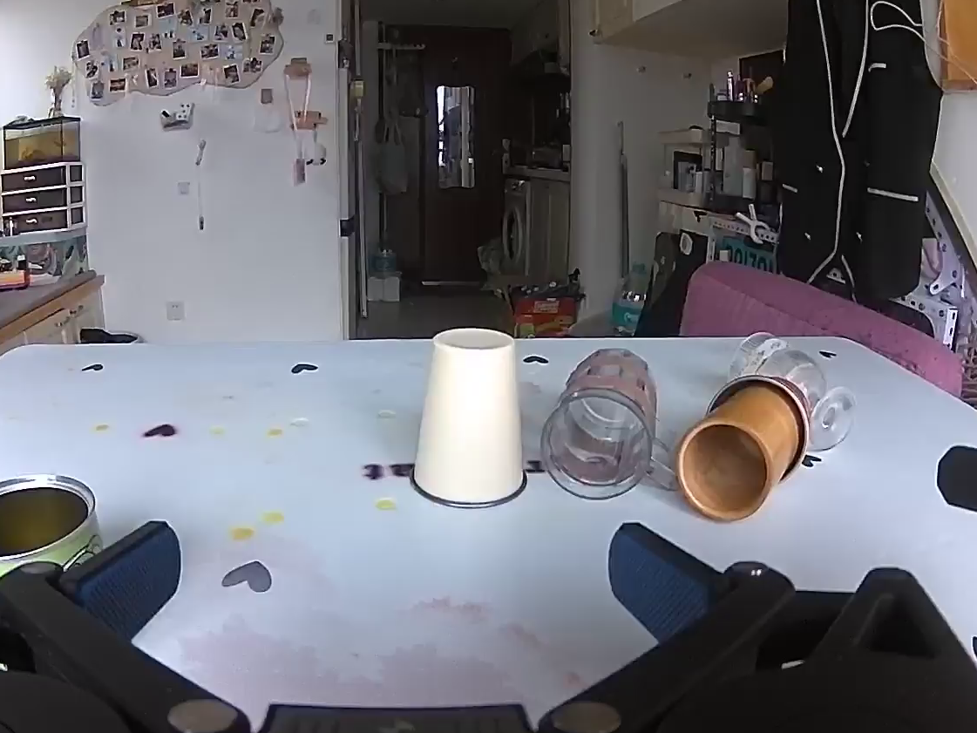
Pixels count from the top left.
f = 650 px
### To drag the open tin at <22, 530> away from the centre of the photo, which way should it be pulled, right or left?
Left.

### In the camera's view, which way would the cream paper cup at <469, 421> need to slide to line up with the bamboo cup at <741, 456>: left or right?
Right.

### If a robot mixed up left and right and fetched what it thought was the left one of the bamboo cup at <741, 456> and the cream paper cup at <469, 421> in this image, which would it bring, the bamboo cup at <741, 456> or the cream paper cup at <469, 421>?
The bamboo cup.

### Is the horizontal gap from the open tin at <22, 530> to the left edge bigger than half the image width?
No.

